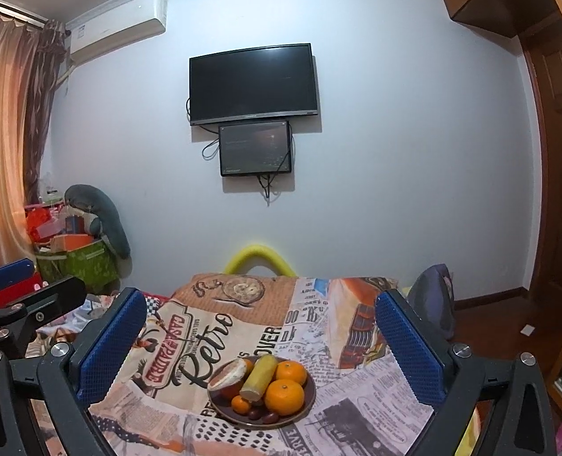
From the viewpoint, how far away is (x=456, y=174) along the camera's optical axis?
4.725ft

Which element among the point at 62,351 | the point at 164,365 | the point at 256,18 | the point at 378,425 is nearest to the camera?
the point at 62,351

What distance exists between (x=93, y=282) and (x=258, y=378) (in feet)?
4.95

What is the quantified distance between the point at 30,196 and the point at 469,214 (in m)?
3.10

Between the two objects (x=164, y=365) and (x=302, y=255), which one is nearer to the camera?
(x=164, y=365)

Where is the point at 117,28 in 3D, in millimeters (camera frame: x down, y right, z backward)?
(-1358, -1088, -1248)

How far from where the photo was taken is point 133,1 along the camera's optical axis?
3.930ft

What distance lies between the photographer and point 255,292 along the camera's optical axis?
32.64 inches

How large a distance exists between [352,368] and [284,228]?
3.700ft

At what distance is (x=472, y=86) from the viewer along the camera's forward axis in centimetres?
131.0

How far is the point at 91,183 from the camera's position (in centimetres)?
160.6

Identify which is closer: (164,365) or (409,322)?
(409,322)

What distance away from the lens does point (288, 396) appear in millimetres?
381

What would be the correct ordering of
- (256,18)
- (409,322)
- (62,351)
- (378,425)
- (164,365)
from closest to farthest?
(62,351) → (409,322) → (378,425) → (164,365) → (256,18)

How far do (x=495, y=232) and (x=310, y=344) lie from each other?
1.70m

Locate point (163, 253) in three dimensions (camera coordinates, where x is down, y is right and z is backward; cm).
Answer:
(17.4, -75.8, -166.5)

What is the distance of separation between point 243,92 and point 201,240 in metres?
0.91

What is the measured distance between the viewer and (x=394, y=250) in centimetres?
156.0

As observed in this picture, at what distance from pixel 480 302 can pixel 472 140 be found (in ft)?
3.76

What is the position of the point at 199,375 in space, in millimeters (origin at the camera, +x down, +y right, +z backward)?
(301, -159, -481)

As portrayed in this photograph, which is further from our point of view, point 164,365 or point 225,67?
point 225,67

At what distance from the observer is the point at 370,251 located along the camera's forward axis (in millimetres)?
1571

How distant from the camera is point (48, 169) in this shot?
1582 mm
